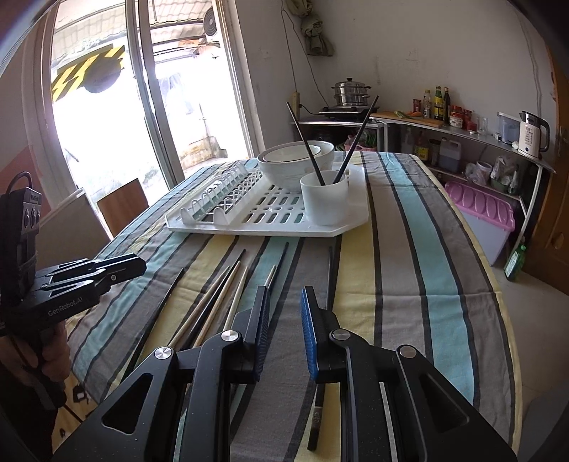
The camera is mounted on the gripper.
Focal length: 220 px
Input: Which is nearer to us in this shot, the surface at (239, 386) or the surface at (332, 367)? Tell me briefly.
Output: The surface at (332, 367), I think.
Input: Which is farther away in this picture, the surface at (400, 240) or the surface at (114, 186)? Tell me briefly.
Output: the surface at (114, 186)
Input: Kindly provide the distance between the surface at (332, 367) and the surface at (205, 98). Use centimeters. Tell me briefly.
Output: Roughly 225.5 cm in a straight line.
